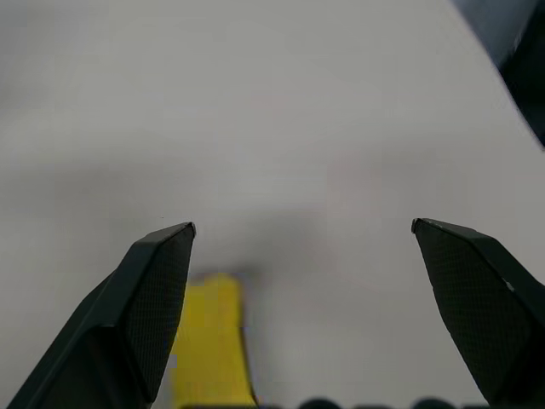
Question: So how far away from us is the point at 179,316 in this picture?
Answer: It's roughly 8.9cm from the lens.

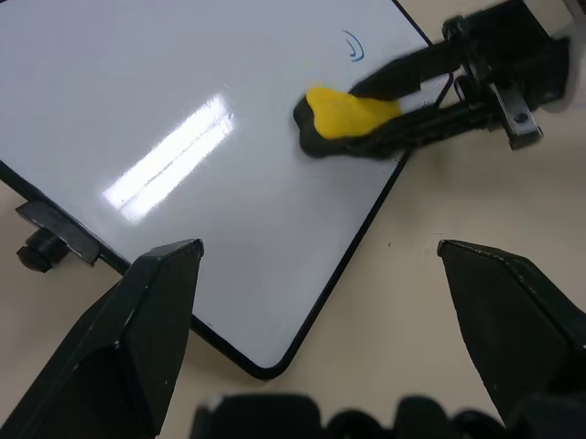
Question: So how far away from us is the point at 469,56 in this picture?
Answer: It's roughly 18.1cm from the lens.

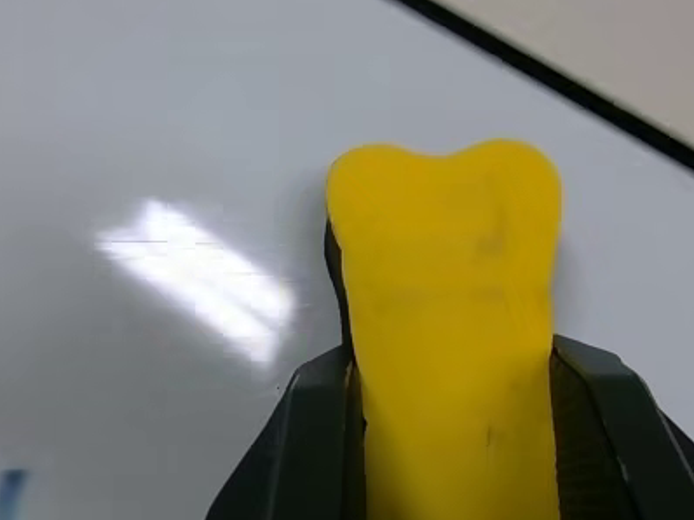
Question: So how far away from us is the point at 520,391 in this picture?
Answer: It's roughly 9.2cm from the lens.

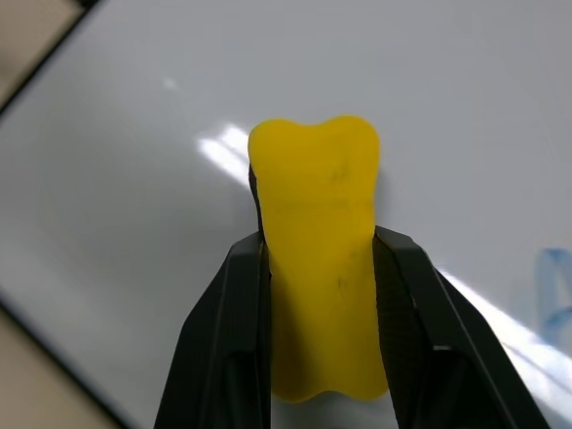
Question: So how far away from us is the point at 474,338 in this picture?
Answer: It's roughly 6.4cm from the lens.

